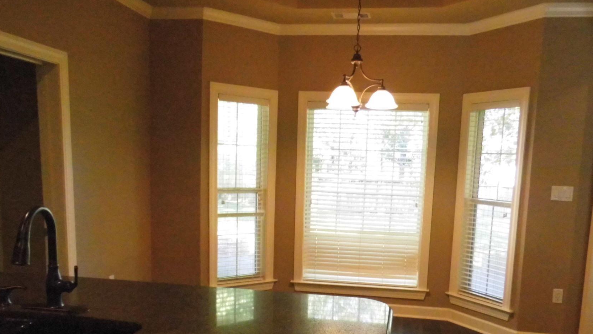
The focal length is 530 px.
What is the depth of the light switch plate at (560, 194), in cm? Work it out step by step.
Opposite edges: (550, 193), (573, 193)
True size ≈ 18.4 cm
Apparent size = 573 − 550 = 23 px
Distance = focal length × true size ÷ apparent size = 530 × 18.4 ÷ 23 = 424.0 cm
